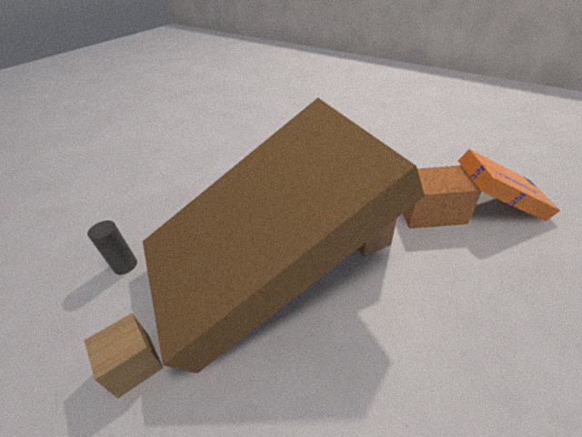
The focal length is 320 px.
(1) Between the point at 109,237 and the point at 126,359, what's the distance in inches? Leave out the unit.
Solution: 4.7
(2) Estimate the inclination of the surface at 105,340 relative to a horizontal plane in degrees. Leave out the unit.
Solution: 0
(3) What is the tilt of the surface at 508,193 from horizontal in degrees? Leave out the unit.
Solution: 90
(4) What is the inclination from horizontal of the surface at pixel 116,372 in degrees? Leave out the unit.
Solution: 89
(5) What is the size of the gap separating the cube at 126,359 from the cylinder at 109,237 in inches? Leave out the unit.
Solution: 3.2
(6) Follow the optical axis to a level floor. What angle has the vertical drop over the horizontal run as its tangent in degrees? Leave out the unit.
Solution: 43
